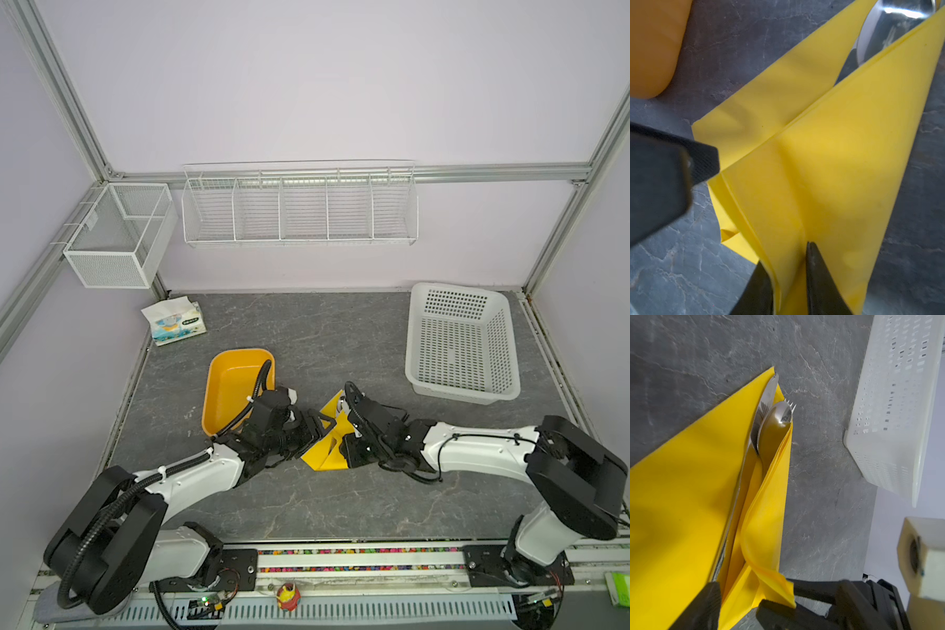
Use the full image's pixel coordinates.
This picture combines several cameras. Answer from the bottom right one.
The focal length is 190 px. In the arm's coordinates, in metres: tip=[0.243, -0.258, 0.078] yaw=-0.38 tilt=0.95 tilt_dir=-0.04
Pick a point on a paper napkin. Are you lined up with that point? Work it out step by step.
Paper napkin: at (630, 537)
Spot straight below the gripper: (699, 552)
Offset right in the picture: about -0.035 m
Offset up in the picture: about 0.024 m
Picture right, in the arm's axes = (cos(yaw), sin(yaw)) = (cos(-0.38), sin(-0.38)) = (0.929, -0.371)
Picture up, in the arm's axes = (-sin(yaw), cos(yaw)) = (0.371, 0.929)
Move = offset right * picture right + offset up * picture up = -0.035 * (0.929, -0.371) + 0.024 * (0.371, 0.929) = (-0.024, 0.035) m
New position = tip + move = (0.243, -0.258) + (-0.024, 0.035) = (0.219, -0.223) m
Length of the move = sqrt((-0.024)^2 + 0.035^2) = 0.042 m
Lined up (within 0.02 m)? 0.042 >= 0.02, so no
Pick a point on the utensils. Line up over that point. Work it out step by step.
Utensils: at (774, 427)
Spot straight below the gripper: (699, 552)
Offset right in the picture: about 0.064 m
Offset up in the picture: about 0.079 m
Picture right, in the arm's axes = (cos(yaw), sin(yaw)) = (cos(-0.38), sin(-0.38)) = (0.929, -0.371)
Picture up, in the arm's axes = (-sin(yaw), cos(yaw)) = (0.371, 0.929)
Move = offset right * picture right + offset up * picture up = 0.064 * (0.929, -0.371) + 0.079 * (0.371, 0.929) = (0.089, 0.050) m
New position = tip + move = (0.243, -0.258) + (0.089, 0.050) = (0.332, -0.208) m
Length of the move = sqrt(0.089^2 + 0.050^2) = 0.102 m
Lined up already (within 0.02 m)? 0.102 >= 0.02, so no
